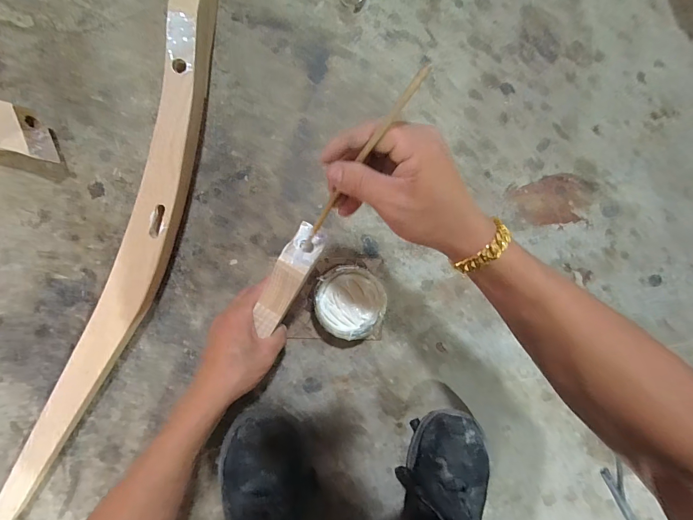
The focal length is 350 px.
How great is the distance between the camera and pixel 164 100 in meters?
0.369

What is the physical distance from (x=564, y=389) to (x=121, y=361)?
1.566ft

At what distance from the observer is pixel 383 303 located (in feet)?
1.310

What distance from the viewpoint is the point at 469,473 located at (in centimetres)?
40.7

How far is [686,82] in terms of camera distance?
469 millimetres

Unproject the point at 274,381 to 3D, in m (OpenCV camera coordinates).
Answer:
(-0.091, 0.154, 0.443)

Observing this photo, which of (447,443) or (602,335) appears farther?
(447,443)

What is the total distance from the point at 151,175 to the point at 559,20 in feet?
1.814

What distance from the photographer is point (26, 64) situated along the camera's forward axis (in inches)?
17.20

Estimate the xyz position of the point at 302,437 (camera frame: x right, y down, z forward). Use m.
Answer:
(-0.056, 0.224, 0.442)

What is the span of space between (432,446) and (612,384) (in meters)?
0.247

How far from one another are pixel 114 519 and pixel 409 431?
320 mm

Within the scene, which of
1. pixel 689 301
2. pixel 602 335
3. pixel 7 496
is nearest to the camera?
pixel 602 335

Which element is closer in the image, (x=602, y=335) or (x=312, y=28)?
(x=602, y=335)

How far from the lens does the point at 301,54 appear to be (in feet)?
1.470

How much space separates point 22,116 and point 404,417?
1.875 feet

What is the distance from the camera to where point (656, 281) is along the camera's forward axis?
46.6 cm

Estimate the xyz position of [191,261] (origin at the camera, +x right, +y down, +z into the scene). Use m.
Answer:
(-0.195, 0.002, 0.439)

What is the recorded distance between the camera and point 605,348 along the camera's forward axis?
0.229 m

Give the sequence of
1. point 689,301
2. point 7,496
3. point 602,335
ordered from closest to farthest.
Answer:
1. point 602,335
2. point 7,496
3. point 689,301

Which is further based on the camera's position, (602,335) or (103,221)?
(103,221)

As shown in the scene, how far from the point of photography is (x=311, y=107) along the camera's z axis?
44.7 cm

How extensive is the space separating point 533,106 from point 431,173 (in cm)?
34.0
